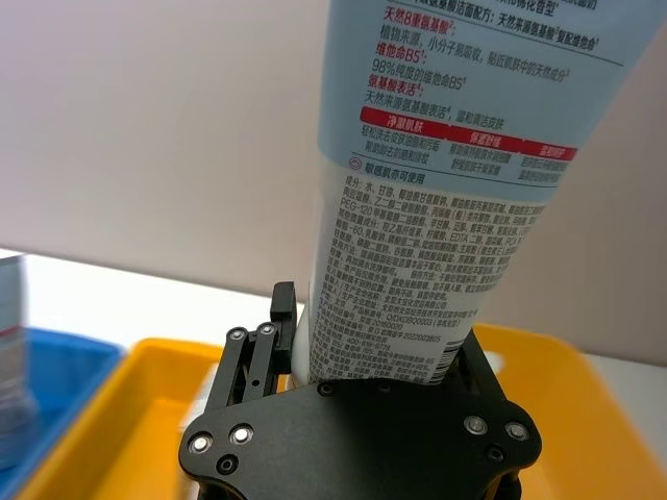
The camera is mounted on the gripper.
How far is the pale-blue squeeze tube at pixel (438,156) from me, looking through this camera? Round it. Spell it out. nine centimetres
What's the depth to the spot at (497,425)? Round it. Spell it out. eleven centimetres
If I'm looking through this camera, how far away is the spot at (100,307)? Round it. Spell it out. forty-eight centimetres
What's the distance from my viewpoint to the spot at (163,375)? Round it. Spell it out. thirty-seven centimetres
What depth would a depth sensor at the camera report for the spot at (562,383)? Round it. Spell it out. thirty-eight centimetres
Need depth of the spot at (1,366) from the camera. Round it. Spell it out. twenty-six centimetres
